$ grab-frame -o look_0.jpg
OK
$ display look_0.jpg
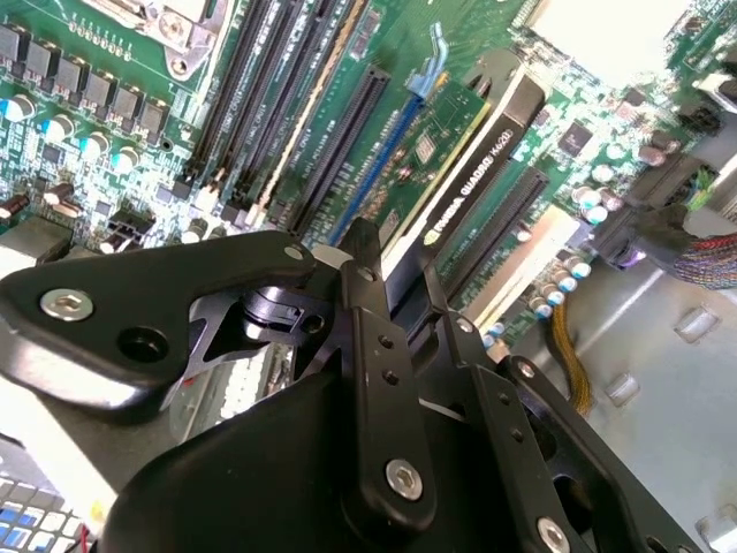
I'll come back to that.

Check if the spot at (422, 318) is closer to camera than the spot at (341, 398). nope
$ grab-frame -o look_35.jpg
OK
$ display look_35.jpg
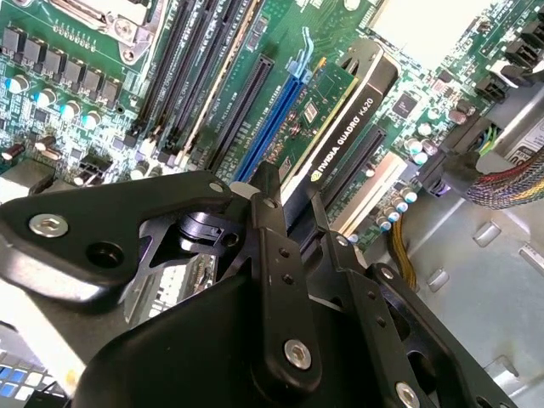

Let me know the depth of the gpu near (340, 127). 0.123m
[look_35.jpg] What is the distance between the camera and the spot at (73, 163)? 0.216m
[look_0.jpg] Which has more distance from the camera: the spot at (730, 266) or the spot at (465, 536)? the spot at (730, 266)
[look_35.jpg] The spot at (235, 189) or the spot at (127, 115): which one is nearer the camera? the spot at (235, 189)
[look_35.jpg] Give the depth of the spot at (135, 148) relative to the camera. 0.212m
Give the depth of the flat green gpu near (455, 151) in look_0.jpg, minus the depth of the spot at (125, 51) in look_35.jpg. -0.057m
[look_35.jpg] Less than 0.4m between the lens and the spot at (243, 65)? yep
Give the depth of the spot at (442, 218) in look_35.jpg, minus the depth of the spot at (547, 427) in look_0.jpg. 0.112m
